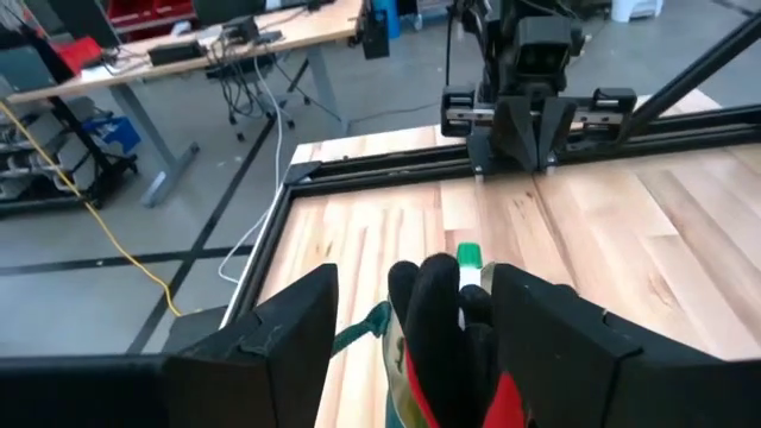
To drag the green spray bottle located at (469, 258) across to the red-and-black gloves located at (446, 339), does it go up or down in the image?
=> down
right or left: which way should the green spray bottle located at (469, 258) be moved, in this photo, to come into line with the gripper?
=> left
In the camera image, which side of the red-and-black gloves located at (446, 339) is the hand on: right or left?
=> left
